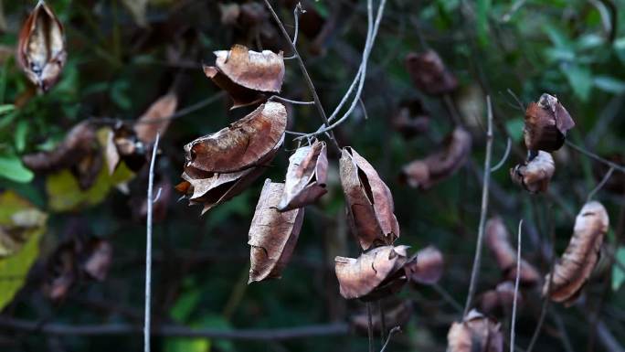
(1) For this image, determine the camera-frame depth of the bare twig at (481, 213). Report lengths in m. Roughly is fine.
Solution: Maybe 0.67 m.
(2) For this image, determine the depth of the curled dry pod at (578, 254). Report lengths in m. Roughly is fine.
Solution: Maybe 0.69 m.
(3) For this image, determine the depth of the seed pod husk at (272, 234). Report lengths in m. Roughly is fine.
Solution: Maybe 0.57 m.
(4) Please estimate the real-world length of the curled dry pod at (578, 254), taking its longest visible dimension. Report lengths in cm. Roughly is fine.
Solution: It measures roughly 6 cm.
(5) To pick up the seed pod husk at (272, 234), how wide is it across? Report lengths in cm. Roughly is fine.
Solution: I'd say 2 cm.
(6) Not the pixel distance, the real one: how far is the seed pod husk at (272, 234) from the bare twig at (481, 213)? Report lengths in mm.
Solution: That's roughly 145 mm.
